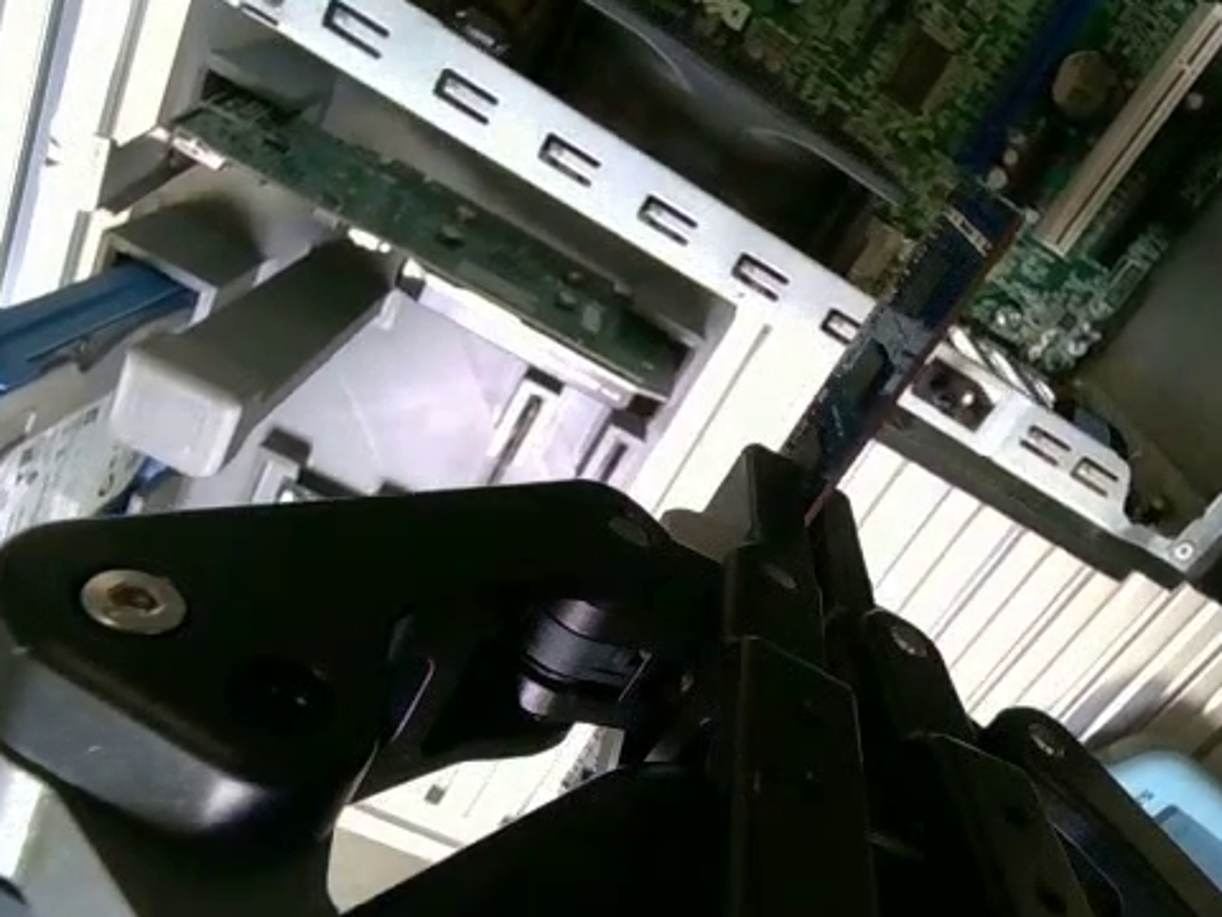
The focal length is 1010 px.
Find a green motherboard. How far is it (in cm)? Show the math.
Location: (477, 250)
Endpoints: (200, 107), (679, 360)
Apparent span = sqrt((679 - 200)**2 + (360 - 107)**2) = 542 px
Real span ~ 15.9 cm
Depth = focal length * real span / apparent span = 1010 * 15.9 / 542 = 29.6 cm
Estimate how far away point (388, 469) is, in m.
0.41
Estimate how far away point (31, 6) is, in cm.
33.1
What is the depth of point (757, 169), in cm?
21.3
